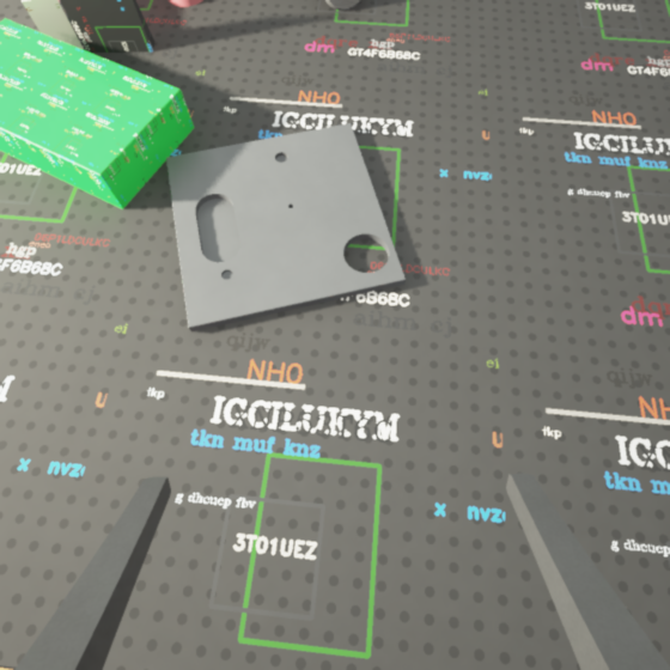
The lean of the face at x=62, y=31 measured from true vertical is 0°.
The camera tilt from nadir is 23°.
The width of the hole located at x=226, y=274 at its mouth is 1 centimeter.
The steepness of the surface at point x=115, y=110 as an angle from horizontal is 0°.
